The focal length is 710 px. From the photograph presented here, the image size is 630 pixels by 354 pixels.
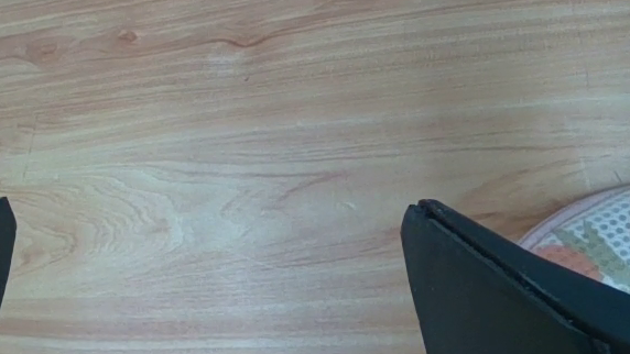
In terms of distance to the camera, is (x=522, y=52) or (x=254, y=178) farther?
(x=254, y=178)

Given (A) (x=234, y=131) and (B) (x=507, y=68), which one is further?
(A) (x=234, y=131)

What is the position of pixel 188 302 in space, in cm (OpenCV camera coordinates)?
(-5.7, 5.6, 31.6)

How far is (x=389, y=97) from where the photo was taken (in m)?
0.294

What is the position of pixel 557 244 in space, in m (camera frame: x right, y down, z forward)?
(0.082, 0.023, 0.261)

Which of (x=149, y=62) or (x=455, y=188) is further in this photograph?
(x=149, y=62)

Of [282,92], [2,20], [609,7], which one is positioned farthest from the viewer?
[2,20]

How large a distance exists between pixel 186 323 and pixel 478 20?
0.178 meters

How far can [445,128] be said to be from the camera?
0.289m

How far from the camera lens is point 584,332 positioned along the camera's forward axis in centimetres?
8.3

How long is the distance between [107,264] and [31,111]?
0.087 m

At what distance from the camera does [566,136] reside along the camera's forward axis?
278 mm

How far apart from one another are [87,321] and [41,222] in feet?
0.175

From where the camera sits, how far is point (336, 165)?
0.983ft

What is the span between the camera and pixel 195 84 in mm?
315

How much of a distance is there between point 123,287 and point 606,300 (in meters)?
0.263

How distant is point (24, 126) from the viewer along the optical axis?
13.32 inches

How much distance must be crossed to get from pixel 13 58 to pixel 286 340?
0.634ft

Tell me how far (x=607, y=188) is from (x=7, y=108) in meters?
0.271

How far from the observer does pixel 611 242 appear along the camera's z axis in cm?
25.6

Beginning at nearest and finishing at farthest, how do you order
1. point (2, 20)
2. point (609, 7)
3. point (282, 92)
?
point (609, 7)
point (282, 92)
point (2, 20)

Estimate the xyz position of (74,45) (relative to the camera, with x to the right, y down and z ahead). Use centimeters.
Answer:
(-11.8, -6.4, 33.1)

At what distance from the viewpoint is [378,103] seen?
0.969ft
